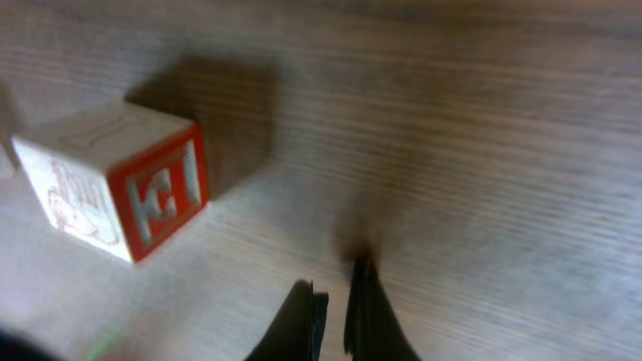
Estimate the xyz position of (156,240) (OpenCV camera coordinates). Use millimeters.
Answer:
(-44, 16, 88)

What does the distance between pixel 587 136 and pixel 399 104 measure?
34mm

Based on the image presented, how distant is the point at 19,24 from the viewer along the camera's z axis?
0.326 feet

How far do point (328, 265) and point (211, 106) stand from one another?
0.057 metres

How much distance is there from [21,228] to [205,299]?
0.126m

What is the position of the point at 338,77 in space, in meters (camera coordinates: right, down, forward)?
(0.004, -0.022, 0.070)

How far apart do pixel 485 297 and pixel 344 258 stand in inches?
1.50

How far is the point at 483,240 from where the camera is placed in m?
0.076

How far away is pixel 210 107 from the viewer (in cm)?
8.7

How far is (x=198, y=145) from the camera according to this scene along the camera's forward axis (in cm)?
9.2

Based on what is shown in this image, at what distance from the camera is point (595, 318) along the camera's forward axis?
0.244 ft

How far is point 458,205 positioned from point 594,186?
0.080ft

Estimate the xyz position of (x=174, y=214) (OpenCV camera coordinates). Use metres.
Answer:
(-0.040, 0.010, 0.091)

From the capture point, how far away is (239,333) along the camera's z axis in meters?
0.143

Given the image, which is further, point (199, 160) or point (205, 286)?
point (205, 286)

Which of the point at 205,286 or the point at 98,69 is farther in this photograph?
the point at 205,286

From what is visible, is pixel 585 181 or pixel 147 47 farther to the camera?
pixel 147 47

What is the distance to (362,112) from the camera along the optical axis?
7.2 cm

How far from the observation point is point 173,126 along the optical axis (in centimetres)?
8.7

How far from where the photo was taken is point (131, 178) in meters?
0.074

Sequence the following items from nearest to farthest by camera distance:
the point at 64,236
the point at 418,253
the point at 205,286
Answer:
the point at 418,253 < the point at 205,286 < the point at 64,236

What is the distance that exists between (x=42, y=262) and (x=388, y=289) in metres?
0.212

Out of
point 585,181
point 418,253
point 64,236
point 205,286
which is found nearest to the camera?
point 585,181
